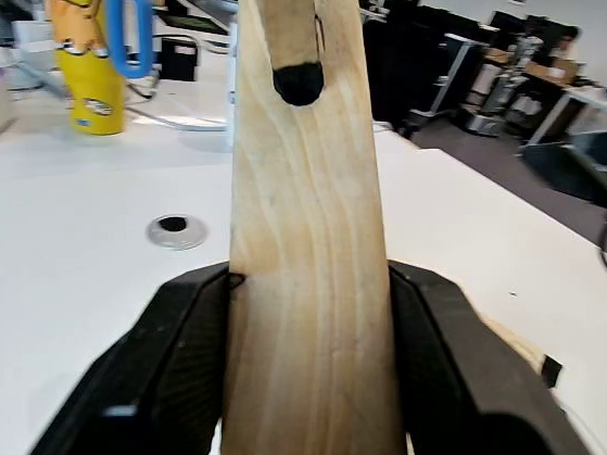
depth at the spot at pixel (370, 305): 78 mm
the spot at pixel (154, 133) depth: 523 mm
distance from the spot at pixel (370, 305) to the spot at pixel (74, 10): 493 mm
the spot at pixel (24, 405) vs the spot at pixel (290, 73) nearer: the spot at pixel (290, 73)
the spot at pixel (357, 428) ↔ the spot at pixel (154, 133) distance: 549 mm
deeper object, the spot at pixel (74, 10) vs the spot at pixel (357, 428): the spot at pixel (74, 10)
the spot at pixel (108, 32) camera depth: 409 mm
